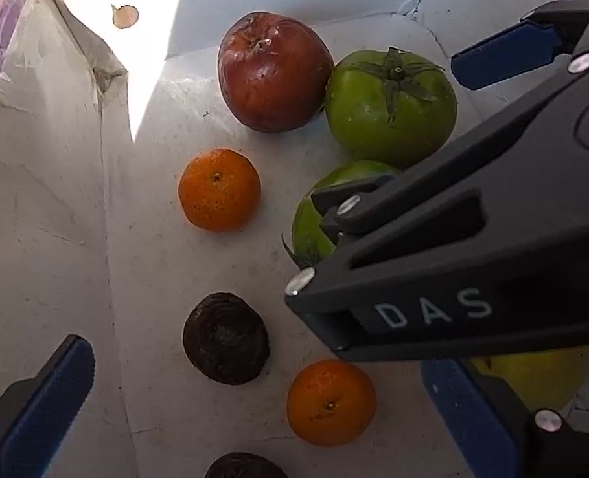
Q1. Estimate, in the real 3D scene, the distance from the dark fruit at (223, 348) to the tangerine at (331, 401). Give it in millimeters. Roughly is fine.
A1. 50 mm

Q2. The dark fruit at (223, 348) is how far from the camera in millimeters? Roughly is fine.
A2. 161 mm

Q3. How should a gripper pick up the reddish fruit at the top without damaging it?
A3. Close gently around its sides with light, even pressure, taking care not to knock the fruit beside it.

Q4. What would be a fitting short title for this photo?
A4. Gripper Over Assorted Fruit

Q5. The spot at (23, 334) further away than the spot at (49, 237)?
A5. no

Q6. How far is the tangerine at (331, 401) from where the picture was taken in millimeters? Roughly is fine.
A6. 146 mm

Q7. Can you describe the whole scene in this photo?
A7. Several round fruits lie spread out in a worn, pale container, including orange, green, reddish and dark brown ones. A black gripper reaches in from the right and hides part of the view, and a bright patch of light falls near the top left.

